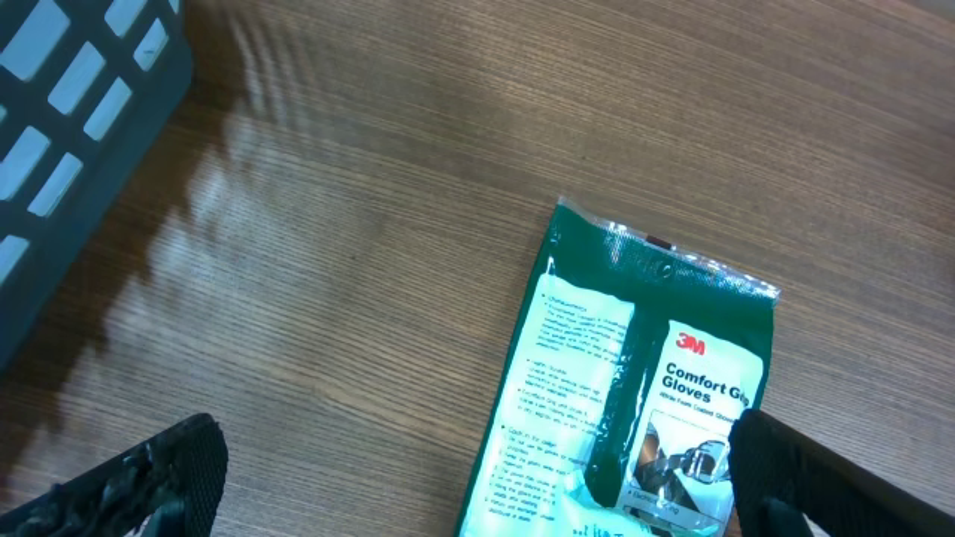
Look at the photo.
Q1. how much to nudge the hand left or right for the green glove pack
A1. Roughly 7.9 centimeters right.

Q2. 6 centimeters forward along the gripper axis — would that still leave it short of the green glove pack? Return a boolean.
A2. true

